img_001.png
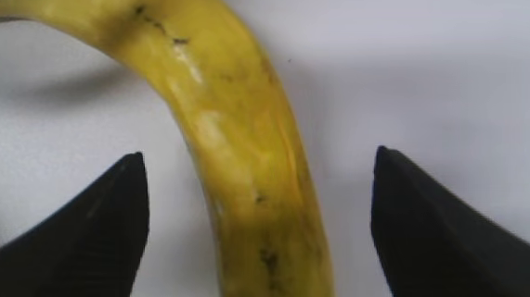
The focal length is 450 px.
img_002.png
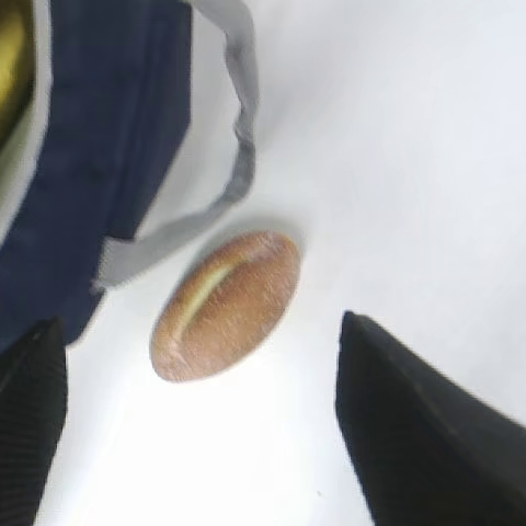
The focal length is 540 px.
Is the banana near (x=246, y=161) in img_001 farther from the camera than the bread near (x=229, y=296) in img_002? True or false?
False.
